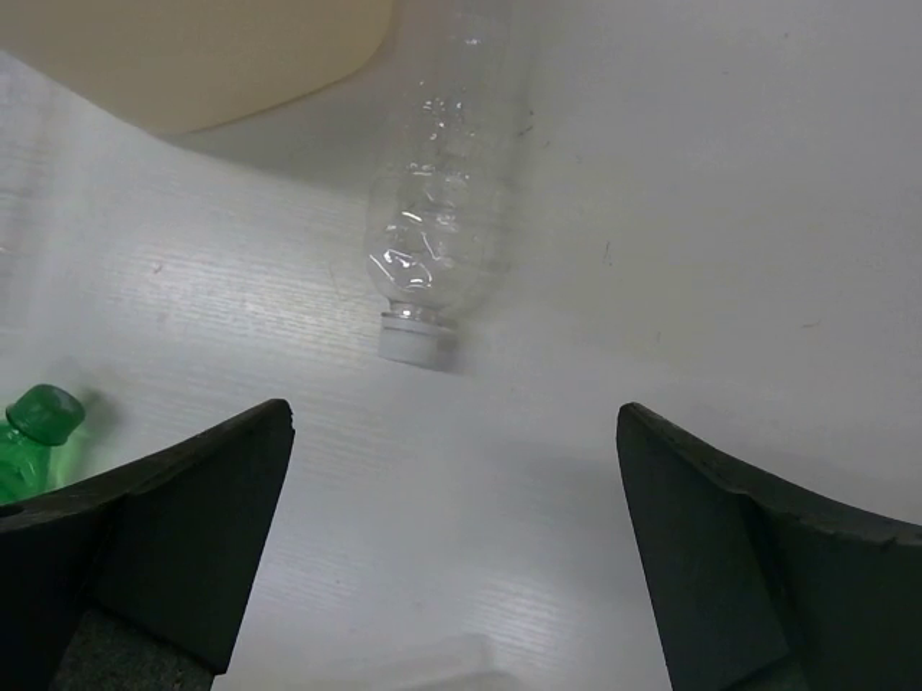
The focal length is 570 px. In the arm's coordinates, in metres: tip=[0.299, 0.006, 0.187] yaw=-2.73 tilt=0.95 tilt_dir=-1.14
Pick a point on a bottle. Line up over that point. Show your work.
Bottle: pixel (434, 190)
Spot straight below the gripper: (473, 399)
Gap right in the image ≈ -0.024 m
Gap up in the image ≈ 0.121 m
Image right, in the arm's axes = (cos(yaw), sin(yaw)) = (cos(-2.73), sin(-2.73)) = (-0.916, -0.400)
Image up, in the arm's axes = (-sin(yaw), cos(yaw)) = (0.400, -0.916)
Move = gap right × image right + gap up × image up = -0.024 × (-0.916, -0.400) + 0.121 × (0.400, -0.916) = (0.070, -0.101) m
Target = tip + move = (0.299, 0.006) + (0.070, -0.101) = (0.369, -0.095) m
Length of the move = √(0.070² + (-0.101)²) = 0.123 m
Lined up before the move (within 0.02 m)? 0.123 ≥ 0.02, so no
